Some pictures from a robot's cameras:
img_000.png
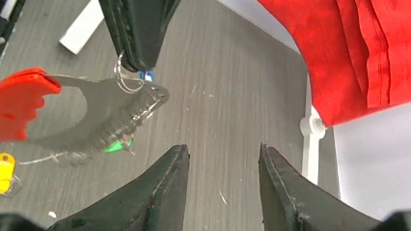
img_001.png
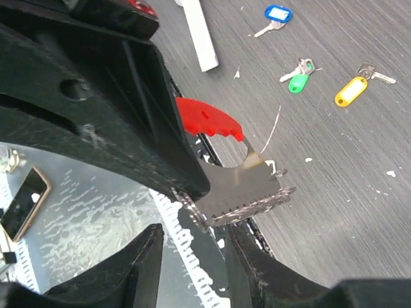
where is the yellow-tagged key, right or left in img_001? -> Right.
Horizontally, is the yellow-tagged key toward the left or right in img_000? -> Left.
